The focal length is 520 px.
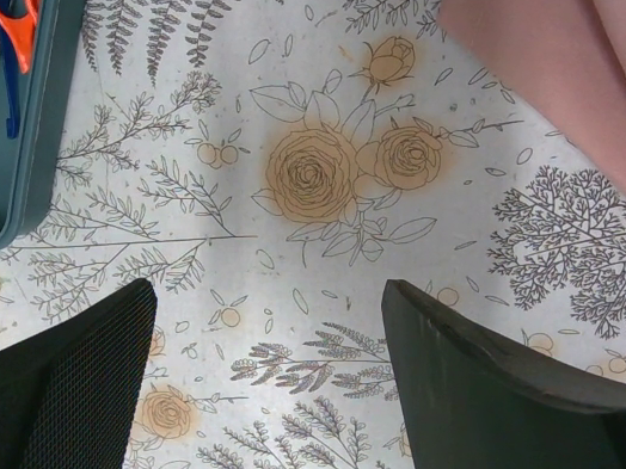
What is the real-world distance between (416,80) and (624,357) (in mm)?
140

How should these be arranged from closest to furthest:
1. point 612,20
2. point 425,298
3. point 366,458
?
point 425,298 → point 612,20 → point 366,458

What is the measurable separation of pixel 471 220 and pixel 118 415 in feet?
0.52

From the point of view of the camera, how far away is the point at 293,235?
231 millimetres

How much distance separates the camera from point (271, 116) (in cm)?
22.3

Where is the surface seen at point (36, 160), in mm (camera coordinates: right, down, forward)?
(-127, -34, 226)

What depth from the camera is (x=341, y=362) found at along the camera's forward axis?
238 mm

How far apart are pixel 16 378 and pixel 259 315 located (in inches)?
6.61

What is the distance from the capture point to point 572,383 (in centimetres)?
7.9

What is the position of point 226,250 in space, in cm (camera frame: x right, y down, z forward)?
(-4.1, 0.7, 23.7)

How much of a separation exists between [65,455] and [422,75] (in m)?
0.18

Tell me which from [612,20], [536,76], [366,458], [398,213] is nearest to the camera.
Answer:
[612,20]

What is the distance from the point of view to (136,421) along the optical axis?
261mm

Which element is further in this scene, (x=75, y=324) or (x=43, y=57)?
(x=43, y=57)

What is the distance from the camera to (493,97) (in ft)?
0.69

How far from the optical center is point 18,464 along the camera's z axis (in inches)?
2.71

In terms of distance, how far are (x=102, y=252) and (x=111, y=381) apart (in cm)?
15.3

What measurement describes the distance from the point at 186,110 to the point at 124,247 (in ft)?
0.24

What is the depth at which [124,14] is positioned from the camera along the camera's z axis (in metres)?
0.23

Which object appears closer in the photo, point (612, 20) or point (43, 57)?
point (612, 20)

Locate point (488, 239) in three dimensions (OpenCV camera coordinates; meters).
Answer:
(0.071, 0.002, 0.219)

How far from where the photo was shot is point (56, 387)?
0.08 m

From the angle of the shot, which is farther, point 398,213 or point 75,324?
point 398,213
